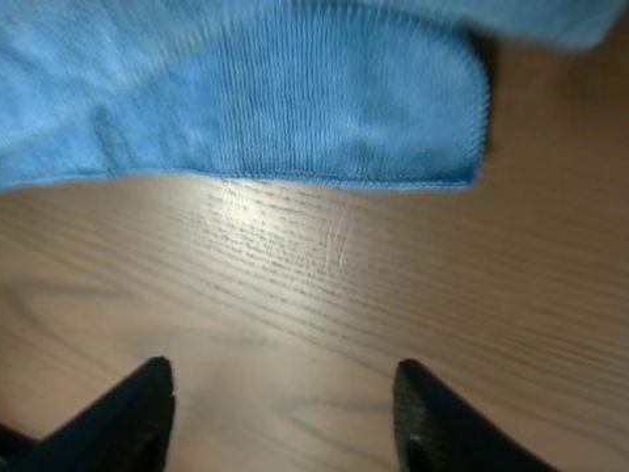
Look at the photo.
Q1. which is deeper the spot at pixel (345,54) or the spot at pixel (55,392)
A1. spot at pixel (55,392)

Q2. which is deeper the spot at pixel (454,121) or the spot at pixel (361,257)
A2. spot at pixel (361,257)

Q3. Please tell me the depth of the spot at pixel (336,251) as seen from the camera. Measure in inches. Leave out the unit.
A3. 7.6

